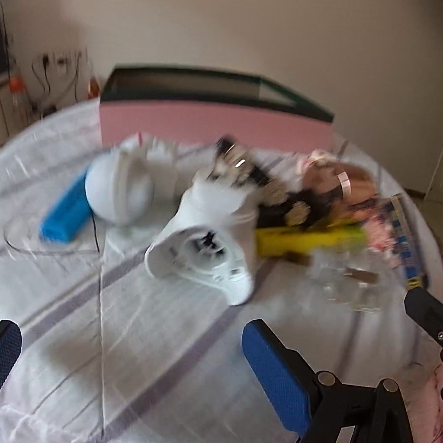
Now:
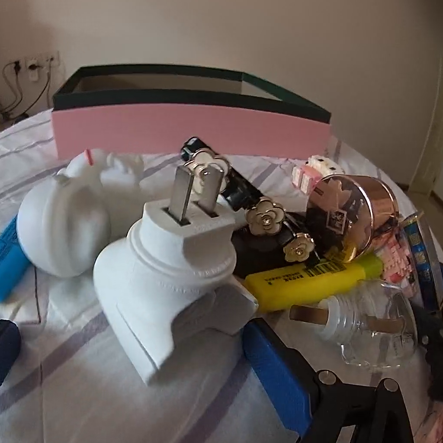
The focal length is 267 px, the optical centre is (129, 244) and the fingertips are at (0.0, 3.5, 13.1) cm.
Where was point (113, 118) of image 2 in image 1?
[150, 113]
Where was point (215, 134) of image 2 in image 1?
[238, 130]
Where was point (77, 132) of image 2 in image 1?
[119, 122]
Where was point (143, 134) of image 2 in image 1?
[175, 127]
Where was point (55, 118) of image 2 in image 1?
[101, 110]
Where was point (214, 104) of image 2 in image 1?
[237, 105]
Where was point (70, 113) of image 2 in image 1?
[114, 106]
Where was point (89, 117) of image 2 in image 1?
[130, 111]
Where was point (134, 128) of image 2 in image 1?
[168, 122]
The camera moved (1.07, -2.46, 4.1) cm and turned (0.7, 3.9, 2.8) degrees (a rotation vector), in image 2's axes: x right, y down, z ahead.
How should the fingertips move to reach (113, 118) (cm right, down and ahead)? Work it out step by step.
Same point in image 1: (150, 113)
Lens distortion: too large to triangulate
Depth ~ 20.7 cm
Right of the camera ~ -1.3 cm
Down from the camera ~ -10.6 cm
From the fingertips = (right, down, depth) - fingertips = (-1.3, -10.6, 20.7) - (0.0, 3.5, 13.1) = (-1.3, -14.1, 7.6) cm
Between the fingers? no
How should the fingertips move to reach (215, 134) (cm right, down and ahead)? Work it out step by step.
Same point in image 1: (238, 130)
Lens distortion: too large to triangulate
Depth ~ 21.8 cm
Right of the camera ~ 7.8 cm
Down from the camera ~ -10.0 cm
From the fingertips = (right, down, depth) - fingertips = (7.8, -10.0, 21.8) - (0.0, 3.5, 13.1) = (7.8, -13.5, 8.7) cm
Between the fingers? no
